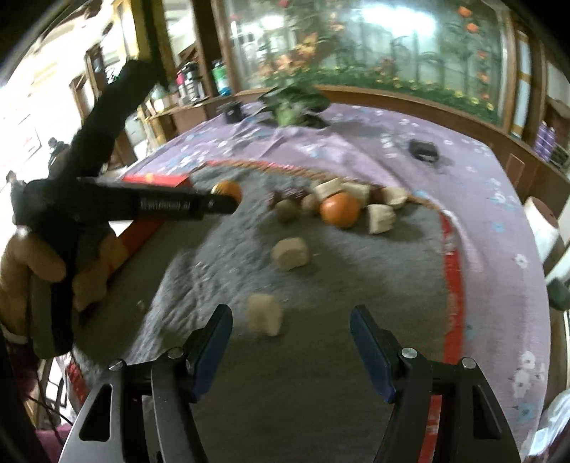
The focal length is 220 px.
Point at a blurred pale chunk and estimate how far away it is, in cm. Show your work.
Pixel: (265, 313)
Edge pixels: (248, 315), (283, 315)
Size in the image = 283 - 248 = 35 px
True size ~ 2.5 cm
Depth = focal length * true size / size in the image = 220 * 2.5 / 35 = 15.7 cm
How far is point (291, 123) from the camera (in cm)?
40.4
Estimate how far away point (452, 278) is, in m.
0.15
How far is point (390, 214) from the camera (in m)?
0.18
